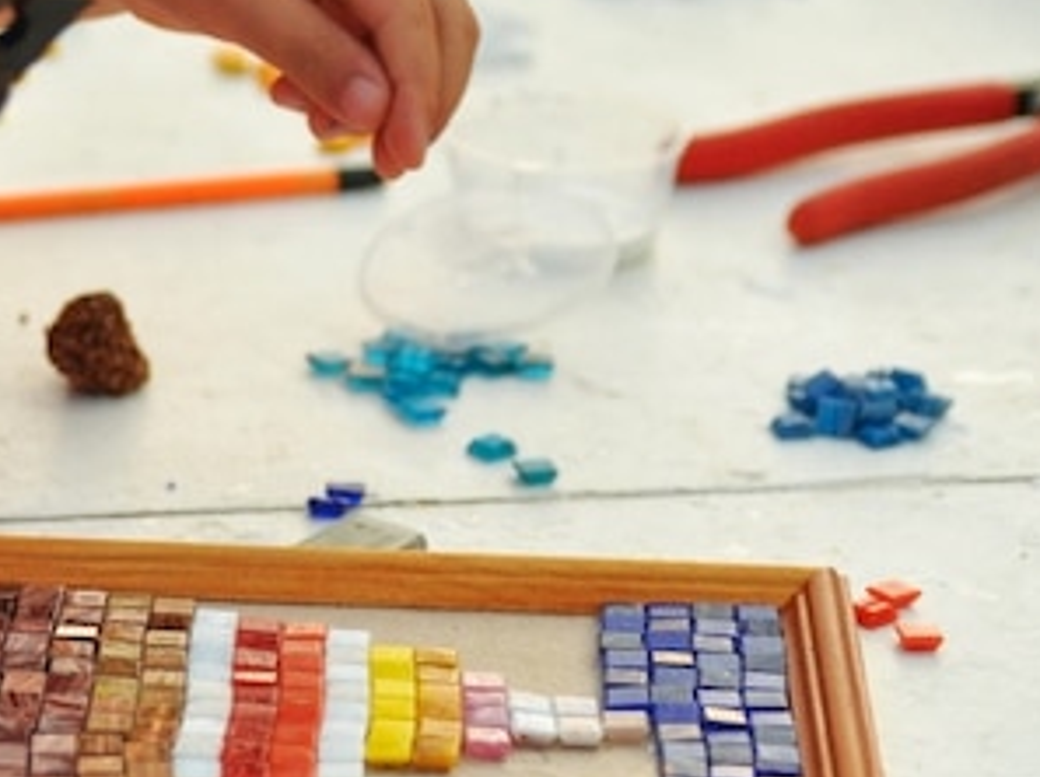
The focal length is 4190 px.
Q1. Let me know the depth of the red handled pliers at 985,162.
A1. 1159 mm

